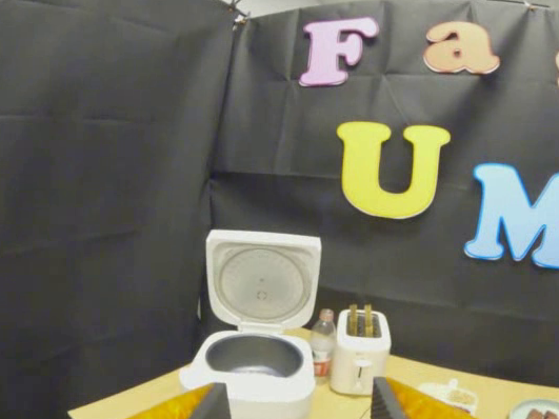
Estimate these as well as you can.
Operator: Please determine how far apart point 155,86 and point 171,91 are. (Unit: centimetres) Digits only.
Robot: 7.8
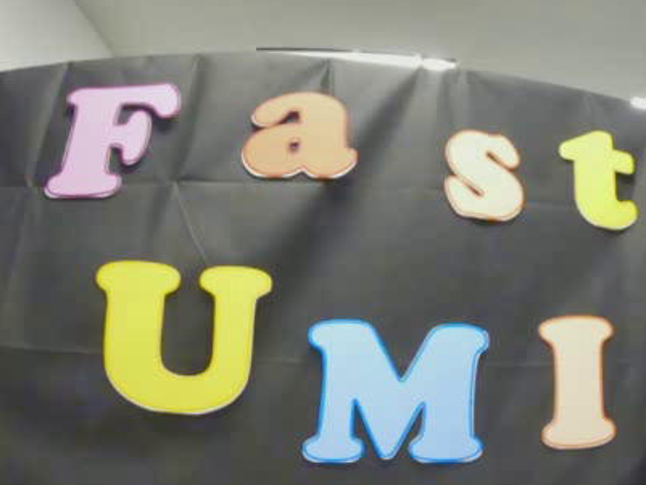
Operator: Please determine how far apart point 456,71 and point 149,95 are. (Unit: centimetres) Digits only.
Robot: 77.3
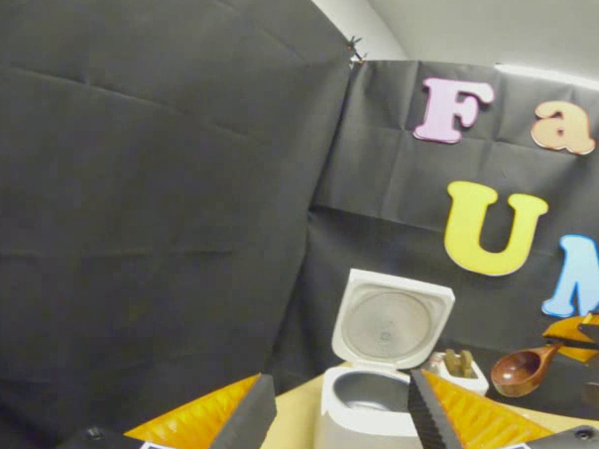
Operator: Please determine how far apart point 439,217 and point 300,79 are. (Unit: centimetres) Digits only.
Robot: 83.0
